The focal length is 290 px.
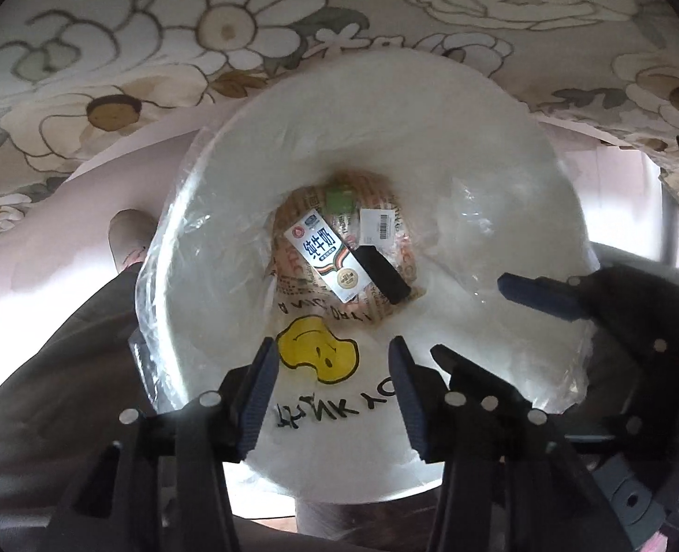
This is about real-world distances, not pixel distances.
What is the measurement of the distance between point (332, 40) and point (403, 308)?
31.9cm

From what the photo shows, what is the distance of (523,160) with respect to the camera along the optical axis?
122 millimetres

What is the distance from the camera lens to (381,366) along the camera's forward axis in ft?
0.890

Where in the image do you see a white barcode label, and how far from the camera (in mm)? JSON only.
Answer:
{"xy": [377, 226], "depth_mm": 323}

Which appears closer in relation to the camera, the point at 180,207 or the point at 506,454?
the point at 506,454

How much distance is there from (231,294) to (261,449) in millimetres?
96

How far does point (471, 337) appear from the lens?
24.1 centimetres

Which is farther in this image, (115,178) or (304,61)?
(115,178)

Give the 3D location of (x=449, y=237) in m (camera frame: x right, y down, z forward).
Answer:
(0.103, -0.036, 0.254)

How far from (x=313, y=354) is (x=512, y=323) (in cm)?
18.6

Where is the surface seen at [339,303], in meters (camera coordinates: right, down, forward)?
(0.000, 0.035, 0.368)

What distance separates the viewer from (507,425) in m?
0.072

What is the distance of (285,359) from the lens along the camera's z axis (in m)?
0.248

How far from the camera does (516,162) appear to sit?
12.7 cm

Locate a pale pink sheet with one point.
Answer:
[53, 226]

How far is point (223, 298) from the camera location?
14.9 cm

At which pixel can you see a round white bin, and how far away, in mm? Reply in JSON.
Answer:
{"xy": [496, 161], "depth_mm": 138}

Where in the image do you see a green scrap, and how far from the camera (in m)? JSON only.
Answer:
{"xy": [339, 198], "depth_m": 0.327}

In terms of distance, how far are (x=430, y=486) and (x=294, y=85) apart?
9.27 inches

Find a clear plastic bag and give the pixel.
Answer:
(319,352)

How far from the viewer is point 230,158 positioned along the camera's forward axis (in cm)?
9.4

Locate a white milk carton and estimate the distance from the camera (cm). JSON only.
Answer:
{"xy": [326, 256], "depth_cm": 34.4}

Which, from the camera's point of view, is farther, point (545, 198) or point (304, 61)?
point (545, 198)
